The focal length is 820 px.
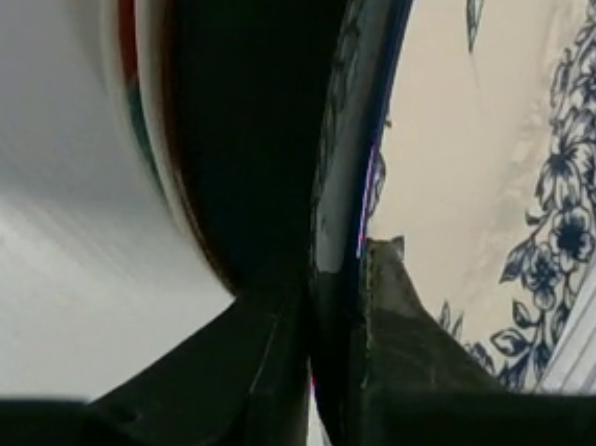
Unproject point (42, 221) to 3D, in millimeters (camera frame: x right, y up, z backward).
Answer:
(-63, 1, -208)

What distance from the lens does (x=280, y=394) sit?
0.308 feet

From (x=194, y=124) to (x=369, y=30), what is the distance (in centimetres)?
5.5

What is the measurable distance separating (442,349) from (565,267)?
0.596ft

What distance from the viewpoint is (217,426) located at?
7.0 cm

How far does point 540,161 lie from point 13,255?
156 millimetres

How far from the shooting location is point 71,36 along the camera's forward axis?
0.190m

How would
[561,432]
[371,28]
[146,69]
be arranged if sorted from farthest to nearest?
[146,69]
[371,28]
[561,432]

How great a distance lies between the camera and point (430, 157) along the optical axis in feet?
0.649

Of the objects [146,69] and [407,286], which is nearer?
[407,286]

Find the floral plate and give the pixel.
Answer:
(561, 15)

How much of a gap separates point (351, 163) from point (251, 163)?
0.044 m

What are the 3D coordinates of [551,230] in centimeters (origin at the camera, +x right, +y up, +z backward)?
(8.2, -0.2, -25.8)

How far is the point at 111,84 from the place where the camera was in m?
0.202

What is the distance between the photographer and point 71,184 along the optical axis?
20.8cm

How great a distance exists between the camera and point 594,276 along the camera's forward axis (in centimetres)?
45.2

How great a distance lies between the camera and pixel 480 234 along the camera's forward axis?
236 millimetres

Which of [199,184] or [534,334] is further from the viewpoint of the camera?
[534,334]
